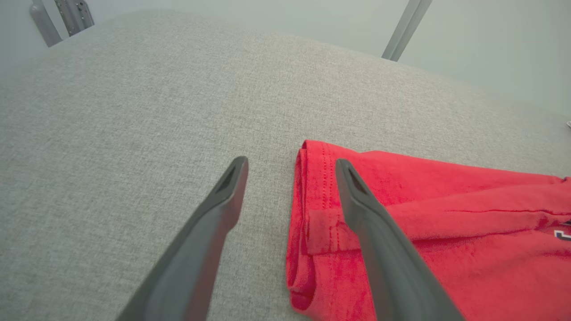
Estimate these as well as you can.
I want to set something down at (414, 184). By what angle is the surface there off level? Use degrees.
roughly 7°

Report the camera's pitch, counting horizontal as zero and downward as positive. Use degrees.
roughly 51°

